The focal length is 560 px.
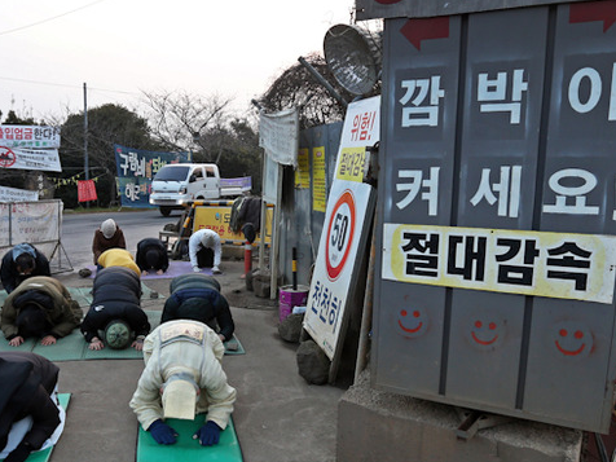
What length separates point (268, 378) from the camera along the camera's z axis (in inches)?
201

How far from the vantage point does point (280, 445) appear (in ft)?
12.7

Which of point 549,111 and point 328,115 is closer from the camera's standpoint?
point 549,111

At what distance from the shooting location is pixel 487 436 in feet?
9.84

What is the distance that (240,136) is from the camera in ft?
117

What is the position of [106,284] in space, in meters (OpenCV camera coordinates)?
(-2.32, 0.61, 6.24)

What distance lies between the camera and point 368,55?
5.03 m

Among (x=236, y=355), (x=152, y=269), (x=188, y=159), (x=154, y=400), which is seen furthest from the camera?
(x=188, y=159)

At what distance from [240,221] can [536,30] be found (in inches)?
384

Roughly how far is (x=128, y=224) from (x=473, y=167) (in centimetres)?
1811

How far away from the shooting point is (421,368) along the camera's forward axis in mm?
3170

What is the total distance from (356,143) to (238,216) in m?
7.24

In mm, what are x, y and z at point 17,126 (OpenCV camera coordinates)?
(-11882, -4267, 22131)

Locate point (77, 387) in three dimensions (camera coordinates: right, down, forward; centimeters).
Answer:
(-202, 137, 471)

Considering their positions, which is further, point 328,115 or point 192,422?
point 328,115

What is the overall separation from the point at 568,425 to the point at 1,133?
78.1 feet

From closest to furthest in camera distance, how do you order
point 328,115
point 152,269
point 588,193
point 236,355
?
point 588,193 < point 236,355 < point 152,269 < point 328,115

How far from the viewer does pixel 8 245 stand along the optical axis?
363 inches

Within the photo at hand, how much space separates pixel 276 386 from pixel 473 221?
106 inches

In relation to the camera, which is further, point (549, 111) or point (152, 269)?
point (152, 269)

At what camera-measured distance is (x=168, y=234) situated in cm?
1389

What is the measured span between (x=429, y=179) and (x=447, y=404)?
130 cm

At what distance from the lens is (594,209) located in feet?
8.99
